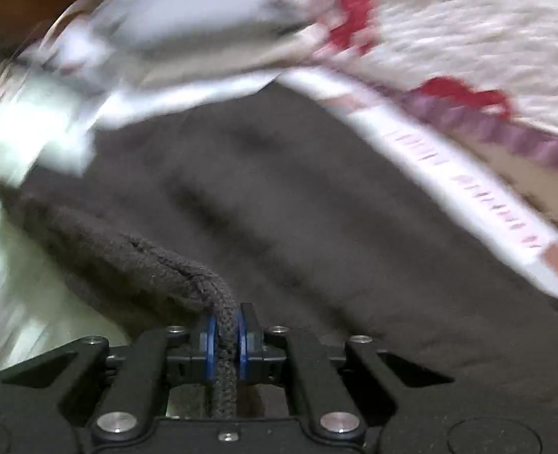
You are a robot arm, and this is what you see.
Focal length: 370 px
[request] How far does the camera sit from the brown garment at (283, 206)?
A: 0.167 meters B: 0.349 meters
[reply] B
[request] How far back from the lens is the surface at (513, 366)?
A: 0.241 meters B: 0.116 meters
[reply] A
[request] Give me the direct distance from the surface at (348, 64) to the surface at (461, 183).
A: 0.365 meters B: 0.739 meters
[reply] A
